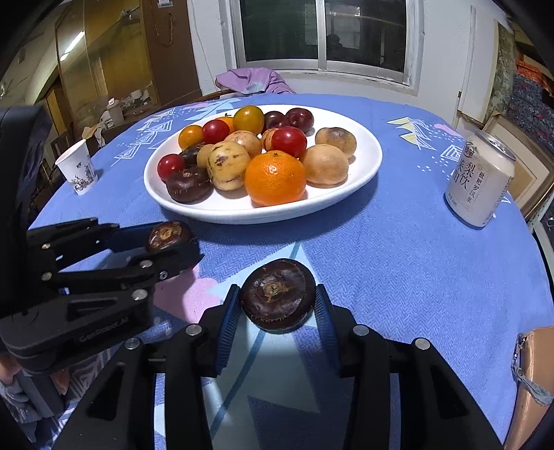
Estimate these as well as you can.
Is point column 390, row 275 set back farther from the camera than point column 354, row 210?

No.

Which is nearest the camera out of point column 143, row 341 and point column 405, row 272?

point column 143, row 341

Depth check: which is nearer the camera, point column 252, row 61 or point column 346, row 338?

point column 346, row 338

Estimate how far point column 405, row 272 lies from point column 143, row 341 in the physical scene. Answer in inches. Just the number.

7.6

